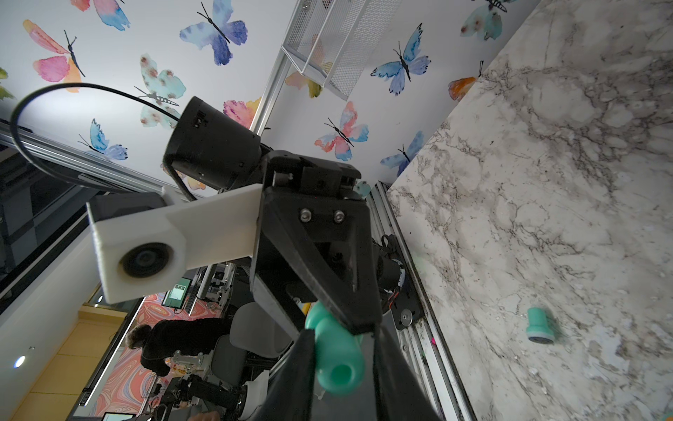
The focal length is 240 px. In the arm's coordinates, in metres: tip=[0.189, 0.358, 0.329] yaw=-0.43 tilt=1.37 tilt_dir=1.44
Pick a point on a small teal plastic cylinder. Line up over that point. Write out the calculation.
Small teal plastic cylinder: at (340, 358)
Where the gripper would land: (339, 343)
Offset right in the image ≈ 0.010 m
Offset up in the image ≈ -0.007 m
Image right, in the arm's axes = (cos(yaw), sin(yaw)) = (cos(-0.43), sin(-0.43)) = (0.909, -0.417)
Image up, in the arm's axes = (-sin(yaw), cos(yaw)) = (0.417, 0.909)
Move = offset right × image right + offset up × image up = 0.010 × (0.909, -0.417) + (-0.007) × (0.417, 0.909) = (0.006, -0.011) m
Target = tip + move = (0.189, 0.358) + (0.006, -0.011) = (0.195, 0.347) m
Distance to move = √(0.006² + (-0.011)²) = 0.013 m
Lined up to begin with (within 0.02 m)? 0.013 < 0.02, so yes
